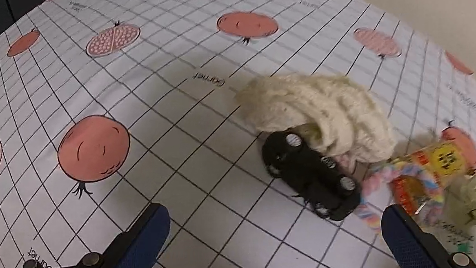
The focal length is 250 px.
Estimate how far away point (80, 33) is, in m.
0.24
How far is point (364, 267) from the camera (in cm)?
14.9
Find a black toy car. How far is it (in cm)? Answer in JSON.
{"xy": [332, 193], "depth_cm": 14.9}
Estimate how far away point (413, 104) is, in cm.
25.0
